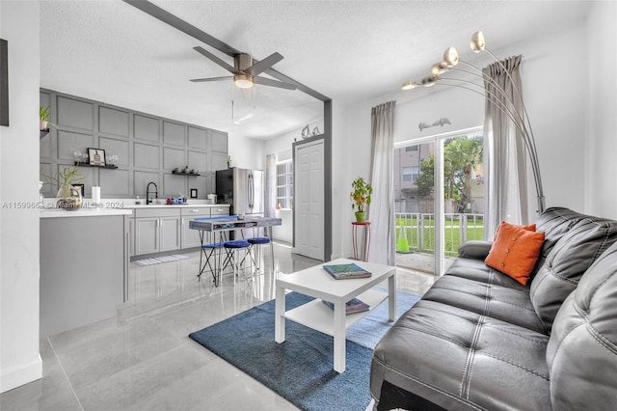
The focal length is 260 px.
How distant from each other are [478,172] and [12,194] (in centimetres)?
436

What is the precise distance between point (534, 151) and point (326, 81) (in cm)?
264

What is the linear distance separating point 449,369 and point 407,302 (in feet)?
6.36

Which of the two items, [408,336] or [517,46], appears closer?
[408,336]

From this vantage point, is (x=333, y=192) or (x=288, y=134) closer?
(x=333, y=192)

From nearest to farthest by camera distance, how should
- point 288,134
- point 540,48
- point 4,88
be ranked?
point 4,88 → point 540,48 → point 288,134

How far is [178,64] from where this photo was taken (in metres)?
3.31

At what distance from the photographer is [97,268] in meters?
2.25

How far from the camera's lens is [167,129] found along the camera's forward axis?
5469 mm

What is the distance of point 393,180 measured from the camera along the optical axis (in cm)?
409

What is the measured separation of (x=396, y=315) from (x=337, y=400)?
115 centimetres

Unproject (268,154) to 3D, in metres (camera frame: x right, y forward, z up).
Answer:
(-1.09, 7.11, 1.37)

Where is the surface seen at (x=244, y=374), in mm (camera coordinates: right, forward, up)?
(-385, 1573, -1017)

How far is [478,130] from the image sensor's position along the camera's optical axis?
327 centimetres

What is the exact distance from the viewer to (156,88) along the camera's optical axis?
399cm

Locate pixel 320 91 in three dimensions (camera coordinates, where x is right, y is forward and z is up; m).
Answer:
(0.19, 4.14, 1.81)

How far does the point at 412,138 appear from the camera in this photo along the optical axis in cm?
386

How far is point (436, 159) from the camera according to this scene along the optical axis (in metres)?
3.69

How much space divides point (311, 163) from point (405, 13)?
274 cm

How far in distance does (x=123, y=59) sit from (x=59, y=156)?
232cm

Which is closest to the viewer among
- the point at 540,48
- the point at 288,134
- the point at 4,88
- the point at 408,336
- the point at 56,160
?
the point at 408,336

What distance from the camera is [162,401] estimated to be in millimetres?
1357

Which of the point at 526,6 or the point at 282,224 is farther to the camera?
the point at 282,224
